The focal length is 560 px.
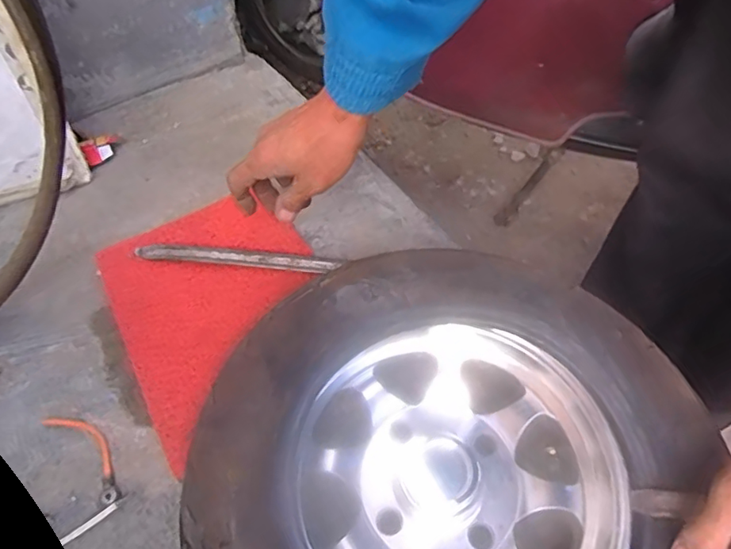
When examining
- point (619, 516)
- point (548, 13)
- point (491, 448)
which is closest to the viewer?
point (619, 516)

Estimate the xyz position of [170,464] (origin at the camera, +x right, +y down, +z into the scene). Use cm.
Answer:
(-17.2, 16.8, 49.1)

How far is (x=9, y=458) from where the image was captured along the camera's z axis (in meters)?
0.51

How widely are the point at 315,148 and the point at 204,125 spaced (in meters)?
0.37

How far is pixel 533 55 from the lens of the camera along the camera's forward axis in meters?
0.90

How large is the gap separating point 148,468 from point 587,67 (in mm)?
886

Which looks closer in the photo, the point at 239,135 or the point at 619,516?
the point at 619,516

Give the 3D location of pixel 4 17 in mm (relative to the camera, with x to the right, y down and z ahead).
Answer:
(-360, -257, 556)

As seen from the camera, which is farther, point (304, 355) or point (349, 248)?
point (349, 248)

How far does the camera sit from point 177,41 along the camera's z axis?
778 mm

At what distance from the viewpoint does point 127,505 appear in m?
0.48

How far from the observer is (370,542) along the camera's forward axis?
42.2 centimetres

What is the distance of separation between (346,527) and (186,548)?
11.8 centimetres

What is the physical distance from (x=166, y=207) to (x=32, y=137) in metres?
0.16

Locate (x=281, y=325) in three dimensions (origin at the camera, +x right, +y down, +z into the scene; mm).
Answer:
(-67, 41, 445)

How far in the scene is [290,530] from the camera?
1.237 ft

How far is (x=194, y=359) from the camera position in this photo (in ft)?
1.80

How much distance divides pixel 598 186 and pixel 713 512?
3.213 ft

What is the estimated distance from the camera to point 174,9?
74.8cm

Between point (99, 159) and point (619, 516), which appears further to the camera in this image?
point (99, 159)

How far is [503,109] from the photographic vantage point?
0.92 meters

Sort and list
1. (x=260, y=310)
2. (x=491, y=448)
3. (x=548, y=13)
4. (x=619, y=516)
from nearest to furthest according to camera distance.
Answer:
1. (x=619, y=516)
2. (x=491, y=448)
3. (x=260, y=310)
4. (x=548, y=13)

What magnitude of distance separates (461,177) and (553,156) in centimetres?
23.4
